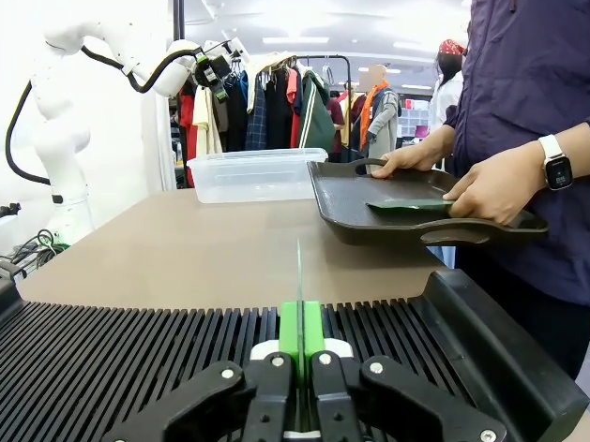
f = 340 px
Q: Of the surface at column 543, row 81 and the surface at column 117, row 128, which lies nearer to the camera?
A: the surface at column 543, row 81
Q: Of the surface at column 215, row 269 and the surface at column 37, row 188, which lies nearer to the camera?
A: the surface at column 215, row 269
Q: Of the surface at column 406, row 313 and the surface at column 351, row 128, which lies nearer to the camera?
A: the surface at column 406, row 313
